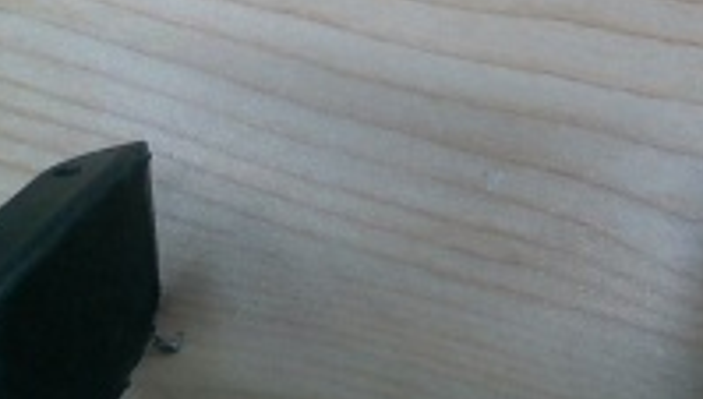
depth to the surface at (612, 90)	114 millimetres.
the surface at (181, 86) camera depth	119 millimetres.
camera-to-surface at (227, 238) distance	108 millimetres.
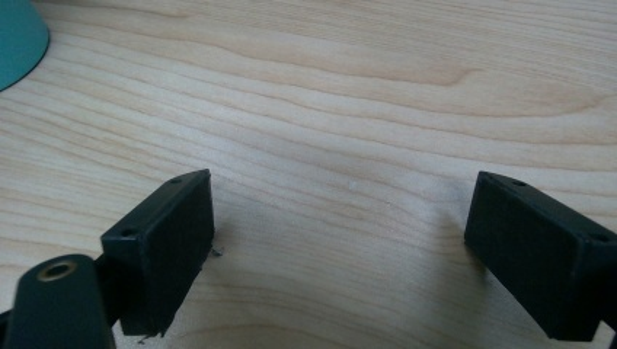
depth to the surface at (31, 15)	136 millimetres.
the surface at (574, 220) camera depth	62 millimetres.
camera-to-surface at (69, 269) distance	56 millimetres.
